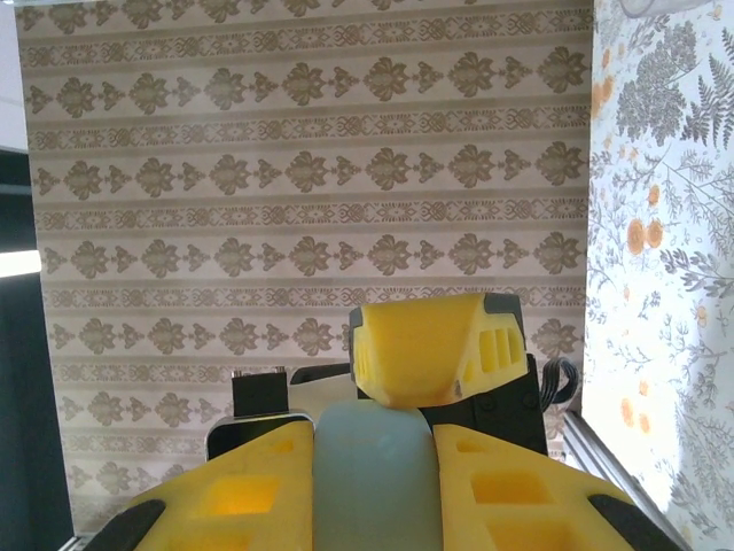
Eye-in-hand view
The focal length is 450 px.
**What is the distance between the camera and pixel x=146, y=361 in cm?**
82.6 cm

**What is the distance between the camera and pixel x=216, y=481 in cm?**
7.0 cm

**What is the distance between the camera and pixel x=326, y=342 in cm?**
78.4 cm

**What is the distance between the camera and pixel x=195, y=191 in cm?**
77.7 cm

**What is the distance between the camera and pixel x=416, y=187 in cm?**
73.5 cm

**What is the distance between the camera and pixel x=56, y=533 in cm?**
249.1 cm

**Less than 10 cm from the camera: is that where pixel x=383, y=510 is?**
yes

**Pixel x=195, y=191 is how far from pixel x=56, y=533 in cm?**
275.8 cm

